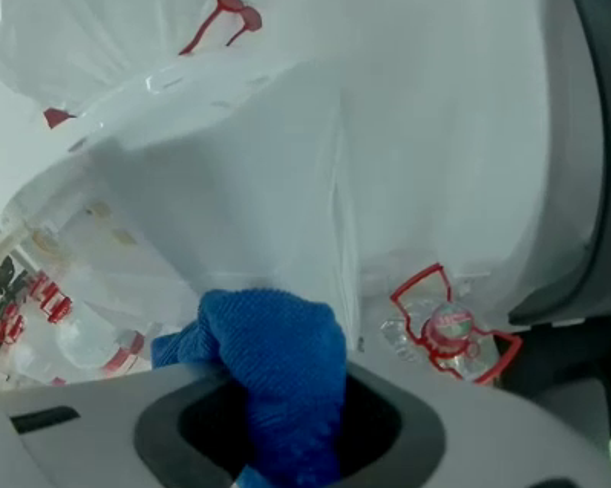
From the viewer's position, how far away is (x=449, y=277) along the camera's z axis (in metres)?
0.409

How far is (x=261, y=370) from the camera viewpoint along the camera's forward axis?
6.9 centimetres

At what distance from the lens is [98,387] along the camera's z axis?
5.3 centimetres

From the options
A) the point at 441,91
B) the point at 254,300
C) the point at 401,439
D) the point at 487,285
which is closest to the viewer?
the point at 401,439

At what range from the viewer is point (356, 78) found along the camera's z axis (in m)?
0.225

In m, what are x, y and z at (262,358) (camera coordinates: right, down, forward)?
(-0.014, 0.037, 0.070)

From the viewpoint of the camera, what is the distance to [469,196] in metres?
0.299

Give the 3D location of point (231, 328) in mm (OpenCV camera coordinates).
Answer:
(-25, 30, 76)

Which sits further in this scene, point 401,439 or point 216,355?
point 216,355

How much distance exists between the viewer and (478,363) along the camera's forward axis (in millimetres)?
273

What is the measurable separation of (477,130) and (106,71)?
20.95 inches

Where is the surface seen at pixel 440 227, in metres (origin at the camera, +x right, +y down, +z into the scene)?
(0.216, -0.026, 0.344)

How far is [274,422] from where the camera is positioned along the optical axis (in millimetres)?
64

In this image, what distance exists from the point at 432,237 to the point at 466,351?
18.2 centimetres

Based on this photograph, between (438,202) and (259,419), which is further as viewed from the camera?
(438,202)

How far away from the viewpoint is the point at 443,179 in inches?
11.44

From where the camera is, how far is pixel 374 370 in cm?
8.0

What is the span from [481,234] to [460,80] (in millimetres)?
247

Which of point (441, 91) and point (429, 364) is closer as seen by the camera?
point (441, 91)

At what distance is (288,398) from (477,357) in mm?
345

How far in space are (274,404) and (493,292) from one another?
1.786 ft

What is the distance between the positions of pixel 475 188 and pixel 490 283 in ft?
0.779

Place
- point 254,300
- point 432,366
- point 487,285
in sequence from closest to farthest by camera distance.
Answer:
point 254,300
point 432,366
point 487,285
